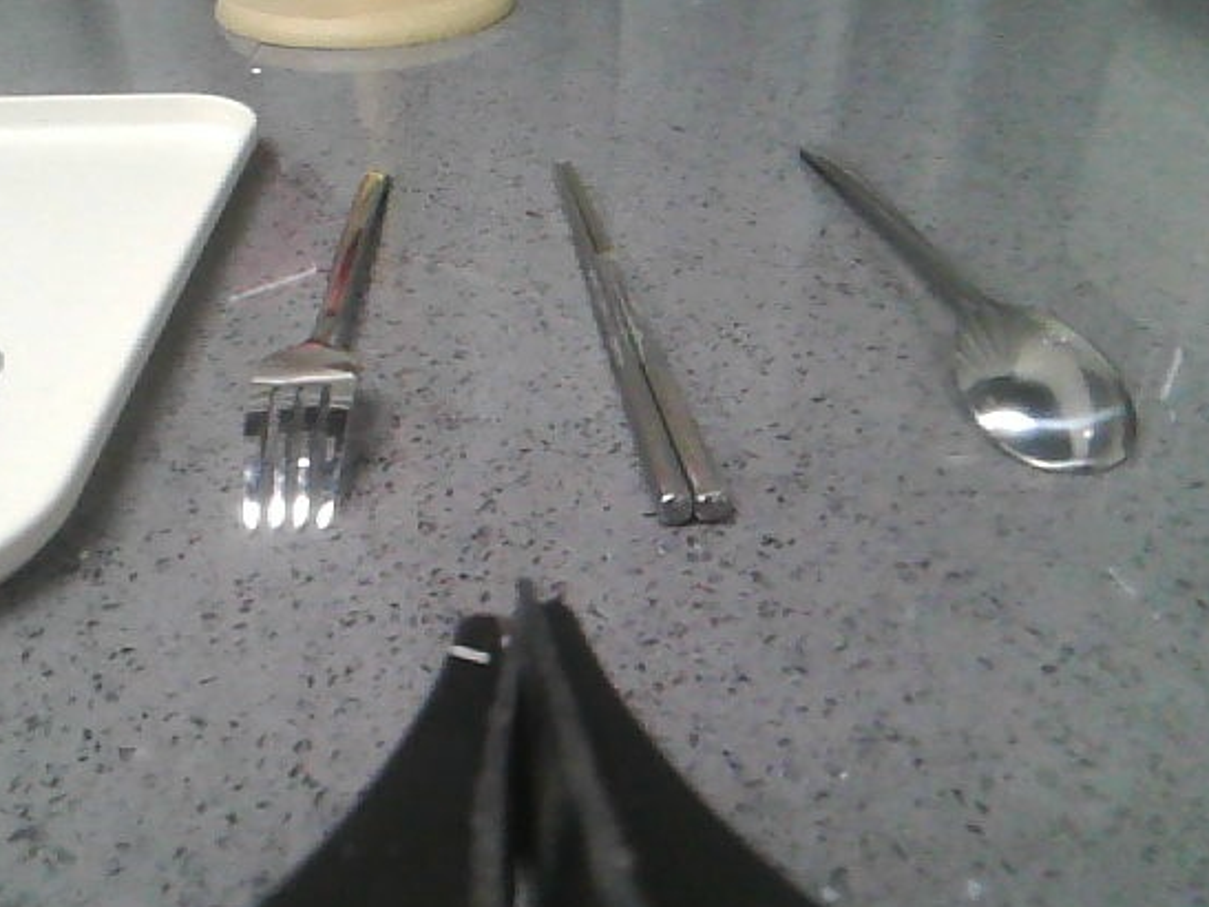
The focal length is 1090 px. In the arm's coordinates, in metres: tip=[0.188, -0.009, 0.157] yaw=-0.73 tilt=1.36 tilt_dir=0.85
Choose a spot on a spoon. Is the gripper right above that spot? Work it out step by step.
Spoon: pixel (1006, 346)
Going straight down, the gripper lands: below the picture
Gap right in the picture ≈ 0.113 m
Gap up in the picture ≈ 0.142 m
Picture right, in the arm's axes = (cos(yaw), sin(yaw)) = (cos(-0.73), sin(-0.73)) = (0.745, -0.667)
Picture up, in the arm's axes = (-sin(yaw), cos(yaw)) = (0.667, 0.745)
Move = gap right × picture right + gap up × picture up = 0.113 × (0.745, -0.667) + 0.142 × (0.667, 0.745) = (0.179, 0.030) m
Goal = tip + move = (0.188, -0.009) + (0.179, 0.030) = (0.367, 0.021) m
Length of the move = √(0.179² + 0.030²) = 0.181 m
Lined up (within 0.02 m)? 0.181 ≥ 0.02, so no
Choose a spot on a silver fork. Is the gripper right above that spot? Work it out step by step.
Silver fork: pixel (314, 366)
Going straight down, the gripper lands: below the picture
Gap right in the picture ≈ -0.049 m
Gap up in the picture ≈ 0.132 m
Picture right, in the arm's axes = (cos(yaw), sin(yaw)) = (cos(-0.73), sin(-0.73)) = (0.745, -0.667)
Picture up, in the arm's axes = (-sin(yaw), cos(yaw)) = (0.667, 0.745)
Move = gap right × picture right + gap up × picture up = -0.049 × (0.745, -0.667) + 0.132 × (0.667, 0.745) = (0.052, 0.131) m
Goal = tip + move = (0.188, -0.009) + (0.052, 0.131) = (0.240, 0.122) m
Length of the move = √(0.052² + 0.131²) = 0.141 m
Lined up (within 0.02 m)? 0.141 ≥ 0.02, so no
